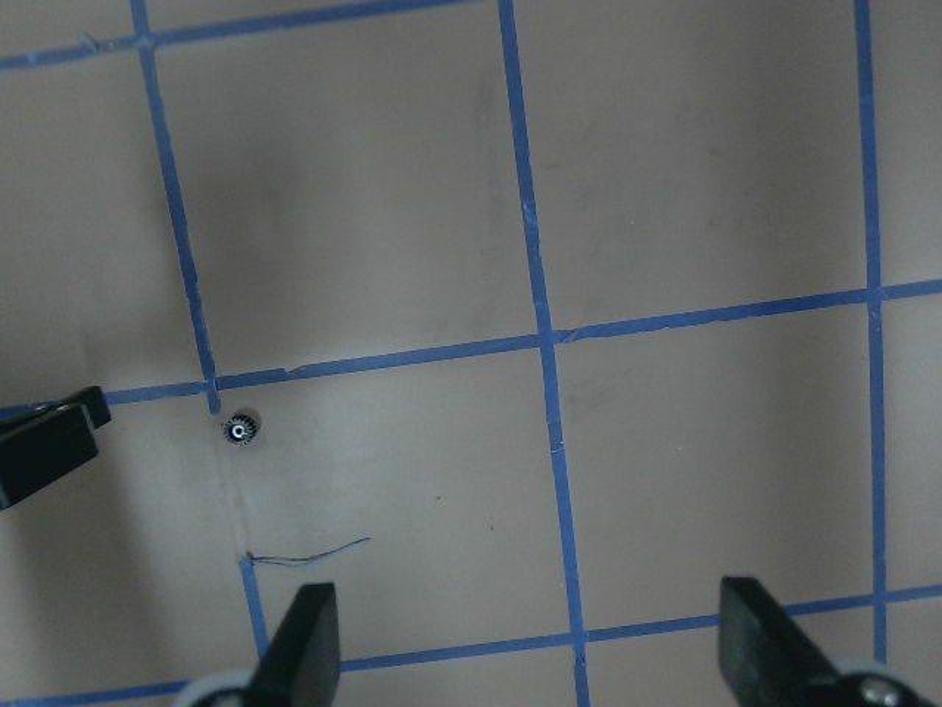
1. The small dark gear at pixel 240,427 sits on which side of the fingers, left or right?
left
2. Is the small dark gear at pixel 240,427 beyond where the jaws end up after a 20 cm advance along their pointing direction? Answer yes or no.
yes
